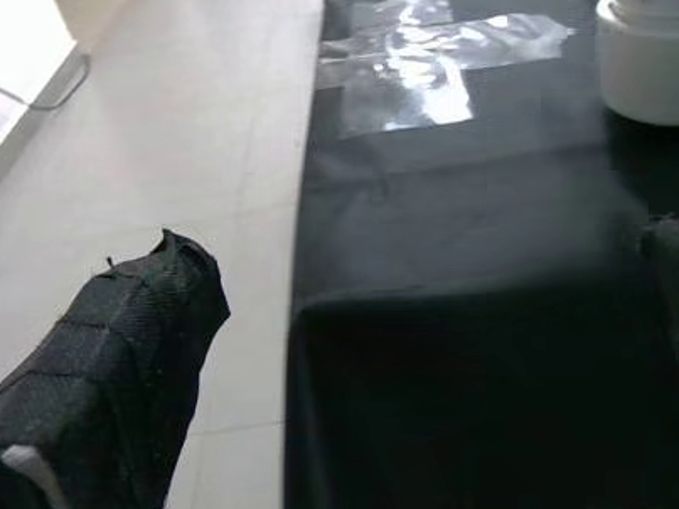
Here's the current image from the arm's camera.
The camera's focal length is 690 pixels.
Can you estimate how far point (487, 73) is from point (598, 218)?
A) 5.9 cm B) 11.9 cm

B

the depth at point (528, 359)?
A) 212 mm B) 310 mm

A

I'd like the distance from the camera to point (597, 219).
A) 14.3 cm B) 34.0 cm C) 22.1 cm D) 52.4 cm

C

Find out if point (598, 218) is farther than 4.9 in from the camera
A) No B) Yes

B

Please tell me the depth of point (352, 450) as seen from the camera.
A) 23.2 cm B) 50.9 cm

A

